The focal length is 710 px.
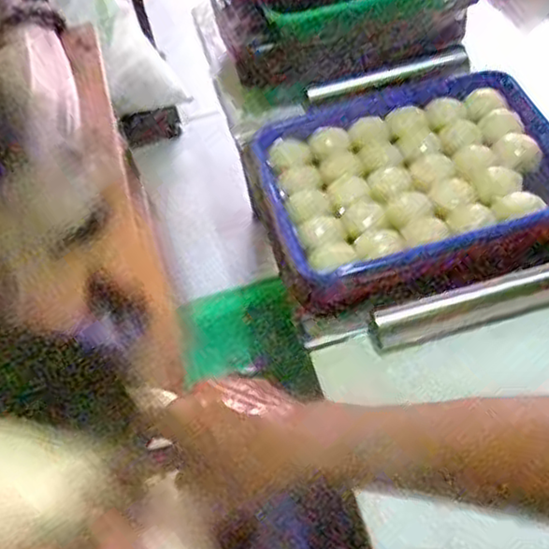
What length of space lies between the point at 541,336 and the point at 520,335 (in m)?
0.02

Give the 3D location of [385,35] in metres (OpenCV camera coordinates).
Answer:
(0.149, -0.313, 0.944)

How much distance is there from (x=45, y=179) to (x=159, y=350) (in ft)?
1.45

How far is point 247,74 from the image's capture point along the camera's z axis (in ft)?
3.34

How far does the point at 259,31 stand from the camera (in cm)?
96.6

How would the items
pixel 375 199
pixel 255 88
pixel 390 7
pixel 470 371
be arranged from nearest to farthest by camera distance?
pixel 470 371 < pixel 375 199 < pixel 390 7 < pixel 255 88

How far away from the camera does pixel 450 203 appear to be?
2.666 feet

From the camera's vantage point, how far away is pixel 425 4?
3.026 feet

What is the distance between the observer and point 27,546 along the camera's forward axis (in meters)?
0.60

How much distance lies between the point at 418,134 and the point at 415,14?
0.17 m

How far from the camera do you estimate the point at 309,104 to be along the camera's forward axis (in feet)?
3.31

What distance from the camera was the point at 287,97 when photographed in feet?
3.31

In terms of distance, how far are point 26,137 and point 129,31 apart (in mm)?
584

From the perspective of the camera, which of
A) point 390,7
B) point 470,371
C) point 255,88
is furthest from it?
point 255,88

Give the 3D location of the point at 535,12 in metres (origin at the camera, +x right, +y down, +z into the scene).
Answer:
(0.724, -0.721, 1.945)

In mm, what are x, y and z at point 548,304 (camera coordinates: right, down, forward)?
(295, 32, 735)

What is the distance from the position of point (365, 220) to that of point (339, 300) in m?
0.11

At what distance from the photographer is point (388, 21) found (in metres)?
0.93

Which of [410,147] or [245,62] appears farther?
[245,62]

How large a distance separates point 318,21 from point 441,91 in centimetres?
18.4

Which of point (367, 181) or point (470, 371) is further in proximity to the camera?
point (367, 181)

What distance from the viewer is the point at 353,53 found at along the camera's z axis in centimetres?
96.5
